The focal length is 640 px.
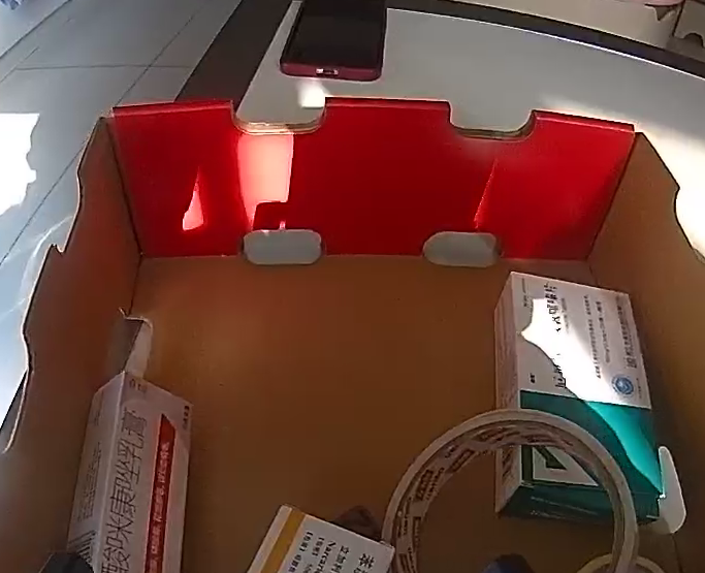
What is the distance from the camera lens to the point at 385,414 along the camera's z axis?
25.2cm

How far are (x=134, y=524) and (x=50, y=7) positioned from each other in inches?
77.36

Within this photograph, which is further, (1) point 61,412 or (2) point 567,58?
(2) point 567,58

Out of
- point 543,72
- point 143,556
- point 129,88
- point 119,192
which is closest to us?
point 143,556

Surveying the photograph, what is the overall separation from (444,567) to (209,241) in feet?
0.597

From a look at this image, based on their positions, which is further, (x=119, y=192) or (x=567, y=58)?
(x=567, y=58)

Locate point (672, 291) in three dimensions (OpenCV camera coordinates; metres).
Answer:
(0.135, -0.002, 0.242)

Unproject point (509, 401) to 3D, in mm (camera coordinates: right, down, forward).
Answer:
(62, 43, 240)

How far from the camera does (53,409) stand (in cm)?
17.8

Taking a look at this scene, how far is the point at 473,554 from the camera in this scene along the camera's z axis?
209 mm

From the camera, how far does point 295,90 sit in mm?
430

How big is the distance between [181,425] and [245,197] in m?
0.110

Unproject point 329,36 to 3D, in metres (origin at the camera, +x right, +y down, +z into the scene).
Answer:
(-0.014, -0.201, 0.479)

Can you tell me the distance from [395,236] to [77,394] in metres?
0.167

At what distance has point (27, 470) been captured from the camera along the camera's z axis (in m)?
0.155

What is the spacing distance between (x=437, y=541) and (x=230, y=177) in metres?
0.173

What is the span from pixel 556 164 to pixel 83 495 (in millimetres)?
239

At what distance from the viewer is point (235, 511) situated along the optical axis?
0.707 ft

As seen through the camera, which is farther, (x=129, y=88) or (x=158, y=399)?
(x=129, y=88)

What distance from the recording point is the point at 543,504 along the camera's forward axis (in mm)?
211

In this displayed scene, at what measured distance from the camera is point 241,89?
428 millimetres

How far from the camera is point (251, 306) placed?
0.934 feet

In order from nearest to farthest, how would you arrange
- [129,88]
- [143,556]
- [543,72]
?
[143,556], [543,72], [129,88]
